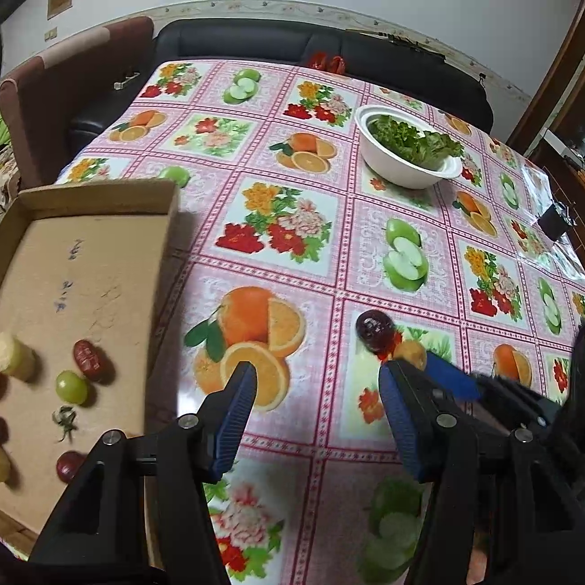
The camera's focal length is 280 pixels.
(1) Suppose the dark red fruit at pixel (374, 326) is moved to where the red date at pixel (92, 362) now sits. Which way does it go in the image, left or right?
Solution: left
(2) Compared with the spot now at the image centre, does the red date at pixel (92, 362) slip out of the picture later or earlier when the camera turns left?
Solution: later
